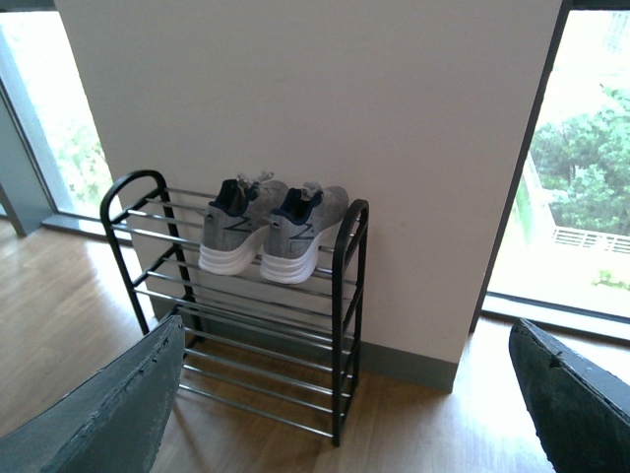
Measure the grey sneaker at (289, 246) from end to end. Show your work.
True size ≈ 15.9 cm
Edges: (270, 280), (322, 189)
Size in the image = sqrt((322 - 270)^2 + (280 - 189)^2) = 105 px
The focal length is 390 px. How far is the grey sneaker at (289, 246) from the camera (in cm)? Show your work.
Depth = focal length * true size / size in the image = 390 * 15.9 / 105 = 59.1 cm
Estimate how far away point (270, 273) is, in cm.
59.0
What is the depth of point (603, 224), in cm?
106.3
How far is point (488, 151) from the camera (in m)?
0.587
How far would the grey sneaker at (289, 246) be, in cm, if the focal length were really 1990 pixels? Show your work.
Depth = focal length * true size / size in the image = 1990 * 15.9 / 105 = 301.3 cm
